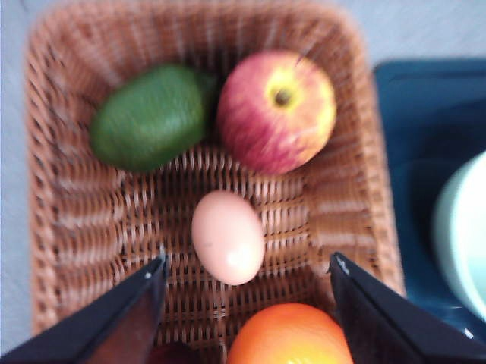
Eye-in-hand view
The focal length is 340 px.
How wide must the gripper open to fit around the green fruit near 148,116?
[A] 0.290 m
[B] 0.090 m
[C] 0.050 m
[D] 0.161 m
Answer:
[C]
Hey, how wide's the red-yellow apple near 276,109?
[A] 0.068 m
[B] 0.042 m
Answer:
[A]
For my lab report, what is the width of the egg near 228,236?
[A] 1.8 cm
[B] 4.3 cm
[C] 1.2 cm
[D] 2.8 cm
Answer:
[B]
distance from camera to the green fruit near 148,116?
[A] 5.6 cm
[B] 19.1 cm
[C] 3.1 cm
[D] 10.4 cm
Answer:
[B]
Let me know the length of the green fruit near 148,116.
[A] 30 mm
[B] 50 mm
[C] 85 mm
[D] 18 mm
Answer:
[C]
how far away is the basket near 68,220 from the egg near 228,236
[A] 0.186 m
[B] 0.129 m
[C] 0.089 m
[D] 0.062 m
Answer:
[C]
